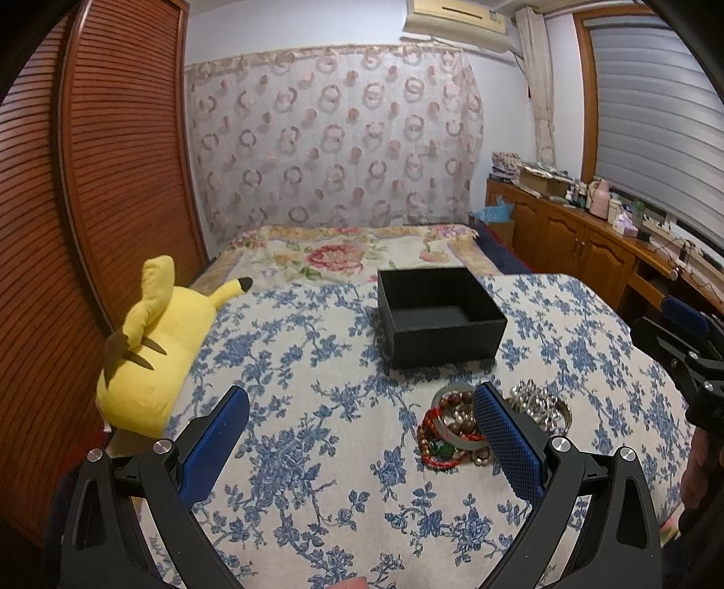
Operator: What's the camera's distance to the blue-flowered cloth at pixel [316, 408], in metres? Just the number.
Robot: 0.26
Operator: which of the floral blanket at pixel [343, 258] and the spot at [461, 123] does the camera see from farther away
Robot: spot at [461, 123]
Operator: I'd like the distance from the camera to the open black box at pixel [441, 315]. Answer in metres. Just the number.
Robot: 0.38
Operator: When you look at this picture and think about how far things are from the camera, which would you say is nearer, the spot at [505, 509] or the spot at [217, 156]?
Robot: spot at [505, 509]
